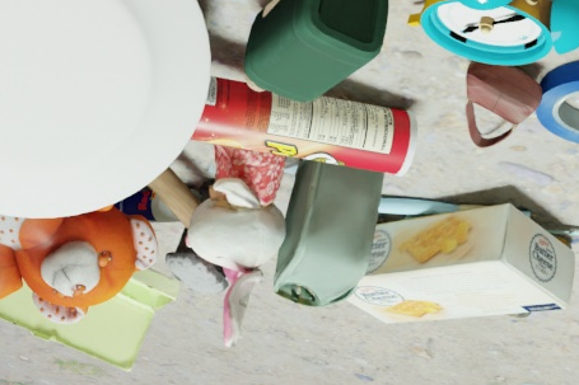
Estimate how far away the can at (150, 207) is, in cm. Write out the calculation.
Opposite edges: (115, 204), (178, 220)
Actual size parallel to the image plane ~ 6.4 cm
Apparent size = sqrt((178 - 115)**2 + (220 - 204)**2) = 65 px
Focal length ~ 1170 px
Distance = focal length * actual size / apparent size = 1170 * 6.4 / 65 = 115.2 cm
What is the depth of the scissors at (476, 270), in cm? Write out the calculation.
Opposite edges: (351, 293), (573, 278)
Actual size parallel to the image plane ~ 21.5 cm
Apparent size = sqrt((573 - 351)**2 + (293 - 278)**2) = 223 px
Distance = focal length * actual size / apparent size = 1170 * 21.5 / 223 = 112.8 cm
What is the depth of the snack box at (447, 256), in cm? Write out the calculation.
Opposite edges: (350, 294), (573, 279)
Actual size parallel to the image plane ~ 20.2 cm
Apparent size = sqrt((573 - 350)**2 + (294 - 279)**2) = 224 px
Distance = focal length * actual size / apparent size = 1170 * 20.2 / 224 = 105.5 cm
